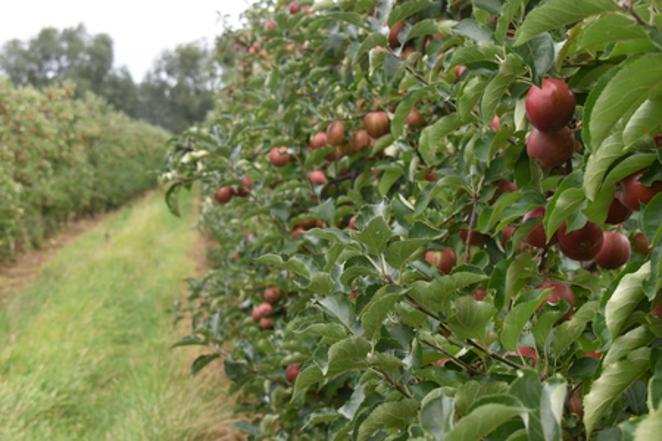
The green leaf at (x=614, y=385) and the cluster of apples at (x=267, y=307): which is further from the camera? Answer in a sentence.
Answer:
Given the green leaf at (x=614, y=385) and the cluster of apples at (x=267, y=307), the farther one from the lens is the cluster of apples.
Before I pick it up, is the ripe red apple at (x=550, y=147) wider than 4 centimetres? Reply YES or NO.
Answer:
YES.
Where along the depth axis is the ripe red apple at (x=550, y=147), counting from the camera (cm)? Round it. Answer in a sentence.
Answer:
The estimated depth of the ripe red apple at (x=550, y=147) from the camera is 70 centimetres.
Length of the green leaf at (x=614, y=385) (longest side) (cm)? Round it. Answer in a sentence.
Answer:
At full length, the green leaf at (x=614, y=385) measures close to 11 centimetres.
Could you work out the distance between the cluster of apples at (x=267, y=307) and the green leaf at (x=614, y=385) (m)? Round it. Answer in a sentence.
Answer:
The estimated distance from the green leaf at (x=614, y=385) to the cluster of apples at (x=267, y=307) is 1.38 metres.
